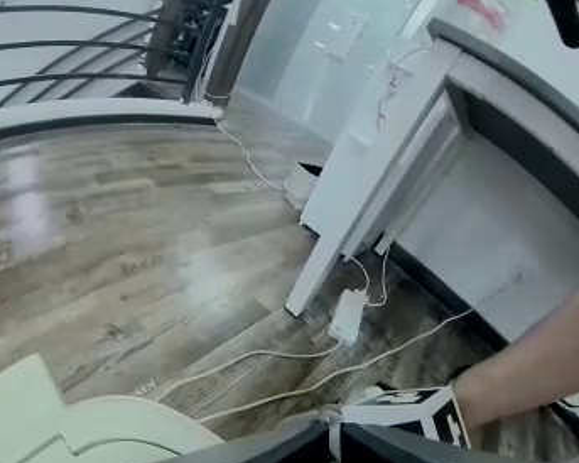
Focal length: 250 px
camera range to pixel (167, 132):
1551 millimetres
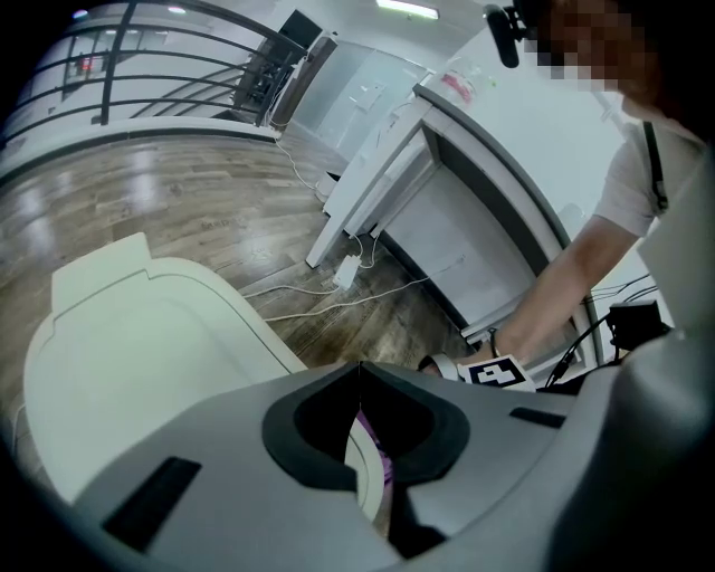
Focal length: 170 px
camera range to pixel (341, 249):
957 millimetres
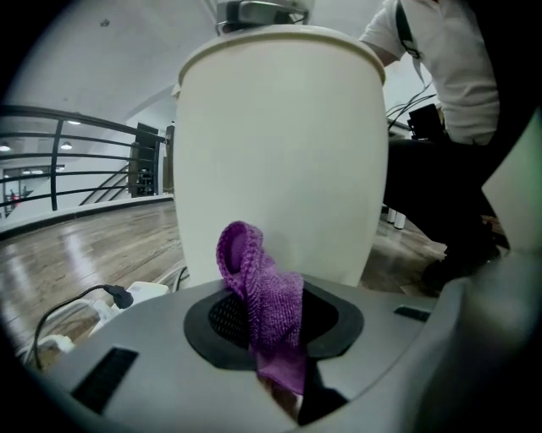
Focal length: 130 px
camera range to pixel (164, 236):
460 millimetres
